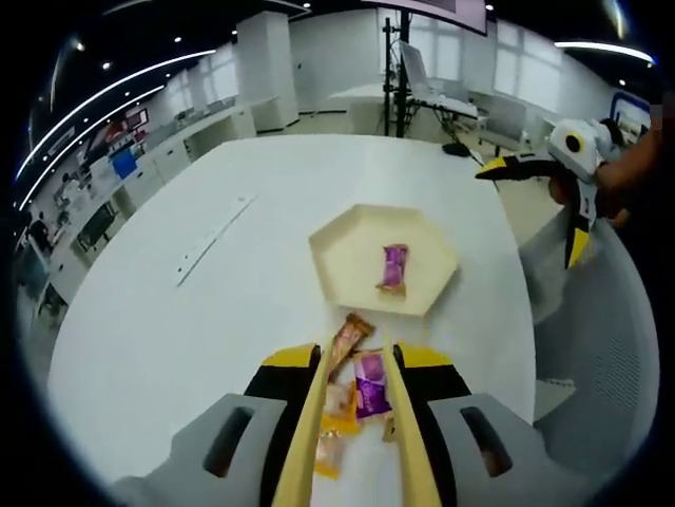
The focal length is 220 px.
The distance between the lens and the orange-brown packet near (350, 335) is 9.5 inches.
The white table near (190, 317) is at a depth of 10.6 inches.
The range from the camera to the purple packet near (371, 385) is 7.7 inches.
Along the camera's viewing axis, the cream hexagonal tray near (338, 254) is 13.4 inches out.
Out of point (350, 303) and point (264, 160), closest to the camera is point (350, 303).
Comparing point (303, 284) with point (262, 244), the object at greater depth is point (262, 244).
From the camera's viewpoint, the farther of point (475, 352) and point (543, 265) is point (543, 265).
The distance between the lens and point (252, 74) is 111.4 inches.
